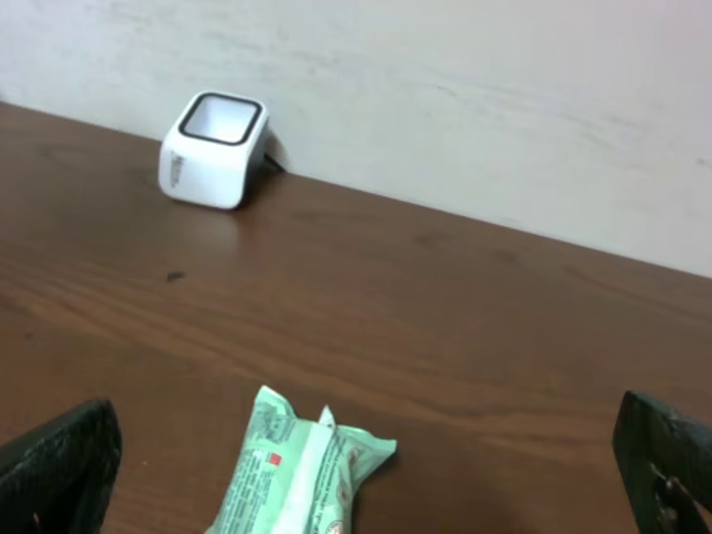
Along the hand's own axes, what displacement gets it to the long green plastic packet at x=306, y=463 (m)? A rough figure will do.
Approximately 0.02 metres to the left, 0.11 metres down and 0.10 metres forward.
